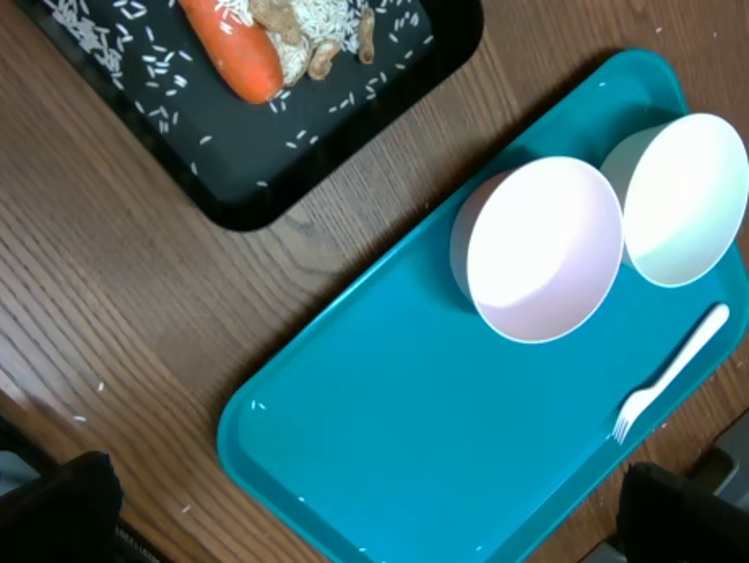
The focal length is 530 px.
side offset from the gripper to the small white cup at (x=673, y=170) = Right by 0.225 metres
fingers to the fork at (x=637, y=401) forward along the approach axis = 0.306 metres
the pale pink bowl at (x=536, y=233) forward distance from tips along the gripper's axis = 0.279 metres
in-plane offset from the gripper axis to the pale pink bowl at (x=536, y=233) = Right by 0.117 metres, down by 0.052 metres
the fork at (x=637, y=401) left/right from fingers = Right by 0.238 metres
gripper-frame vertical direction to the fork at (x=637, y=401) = Down
